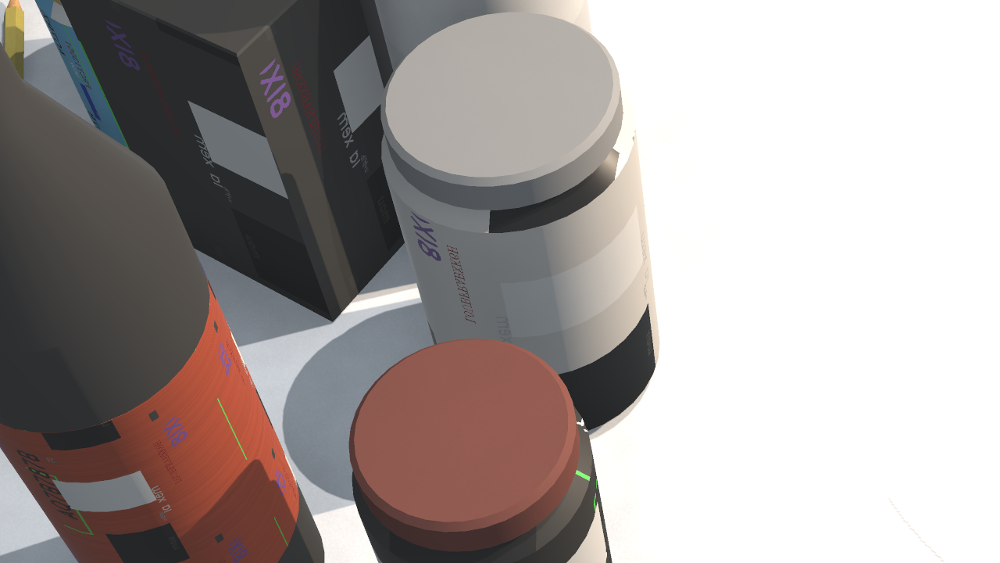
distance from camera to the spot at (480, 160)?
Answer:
About 514 millimetres.
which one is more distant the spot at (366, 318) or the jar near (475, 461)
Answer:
The spot at (366, 318).
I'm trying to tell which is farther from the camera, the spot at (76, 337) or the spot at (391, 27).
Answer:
The spot at (391, 27).
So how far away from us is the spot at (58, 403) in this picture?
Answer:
About 452 millimetres.
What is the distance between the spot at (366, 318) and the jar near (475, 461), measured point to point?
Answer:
About 200 millimetres.
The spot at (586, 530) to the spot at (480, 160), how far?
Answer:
About 116 millimetres.
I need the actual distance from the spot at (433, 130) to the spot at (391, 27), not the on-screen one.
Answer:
About 85 millimetres.
